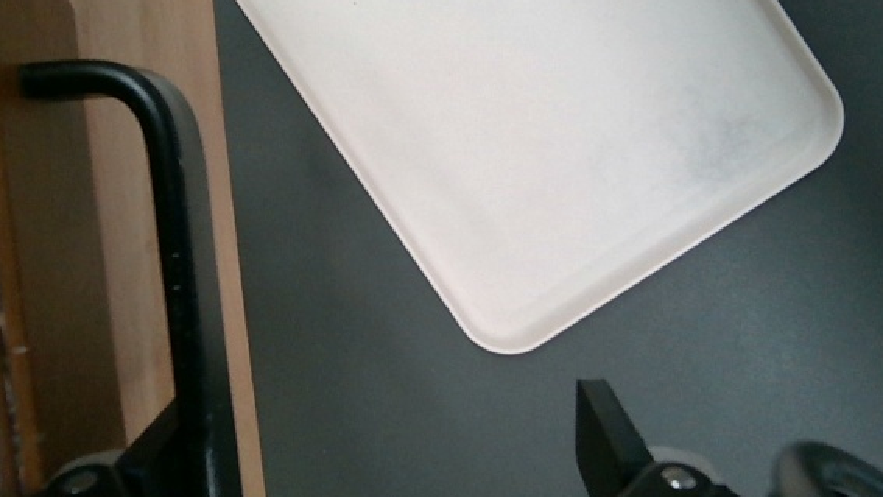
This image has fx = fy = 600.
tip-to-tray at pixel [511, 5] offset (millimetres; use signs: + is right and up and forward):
(58, 135, 236)
